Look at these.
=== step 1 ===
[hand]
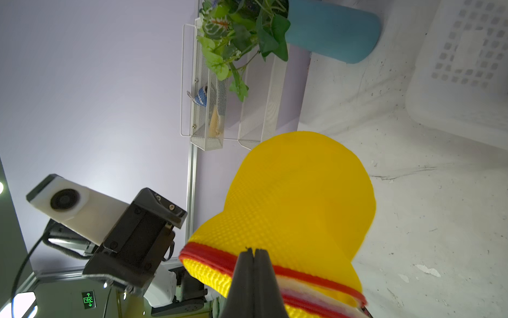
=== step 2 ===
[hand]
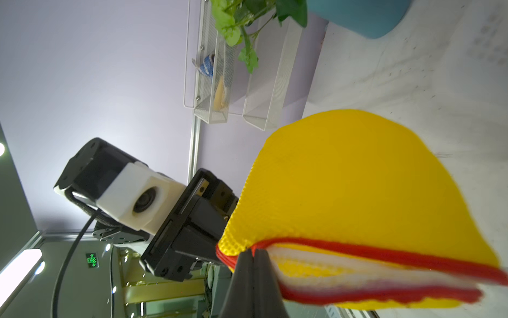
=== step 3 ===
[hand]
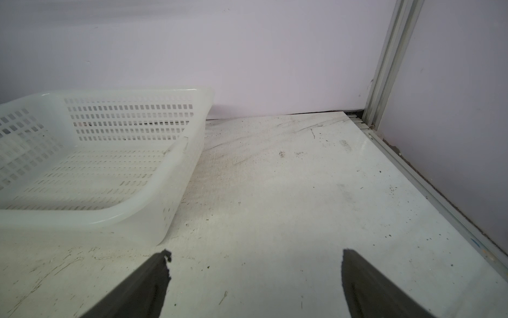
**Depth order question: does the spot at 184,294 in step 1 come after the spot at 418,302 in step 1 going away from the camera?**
yes

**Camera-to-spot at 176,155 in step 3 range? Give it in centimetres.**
I'd say 16.9 centimetres.

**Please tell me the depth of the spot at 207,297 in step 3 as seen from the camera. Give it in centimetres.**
Approximately 17.6 centimetres.

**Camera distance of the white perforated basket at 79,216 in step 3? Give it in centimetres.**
Roughly 12.6 centimetres.

